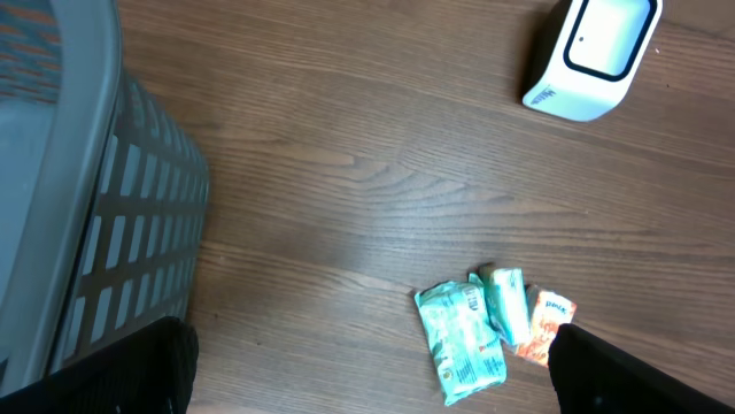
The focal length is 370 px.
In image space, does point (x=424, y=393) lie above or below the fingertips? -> Below
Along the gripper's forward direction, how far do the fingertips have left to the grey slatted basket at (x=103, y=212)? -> ~7.5 centimetres
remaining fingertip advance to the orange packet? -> ~23.7 centimetres
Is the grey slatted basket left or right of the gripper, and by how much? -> Left: 11.7 centimetres
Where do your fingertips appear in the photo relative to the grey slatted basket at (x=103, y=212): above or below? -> Below
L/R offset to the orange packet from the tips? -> Right: 19.5 centimetres
